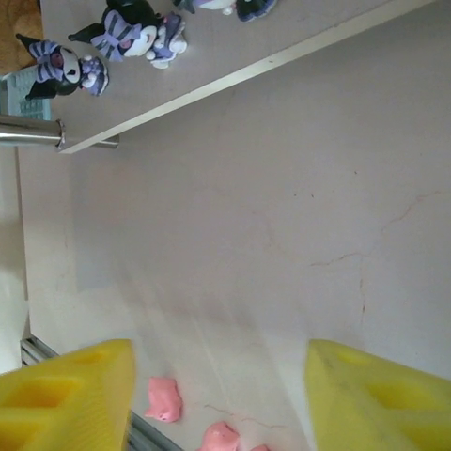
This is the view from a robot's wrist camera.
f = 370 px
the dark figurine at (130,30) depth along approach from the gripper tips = 6.6 inches.
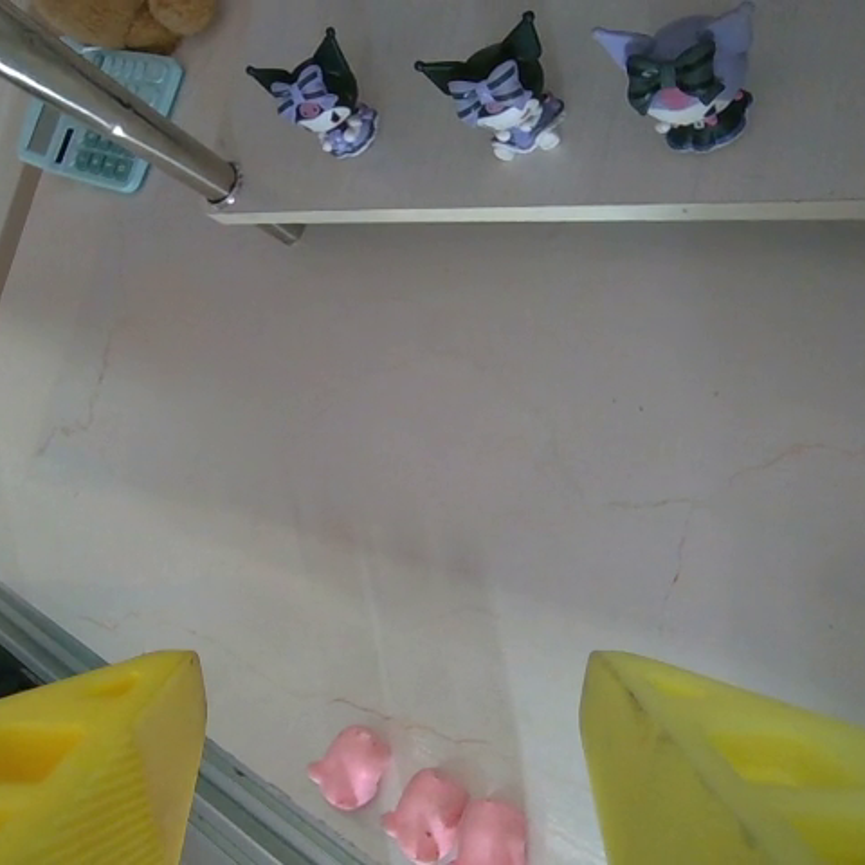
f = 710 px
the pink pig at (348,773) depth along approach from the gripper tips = 6.8 inches.
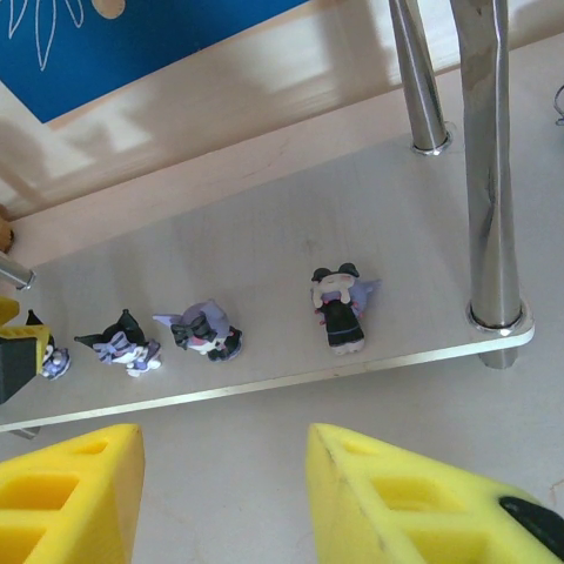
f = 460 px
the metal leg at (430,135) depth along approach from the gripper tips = 11.9 inches.
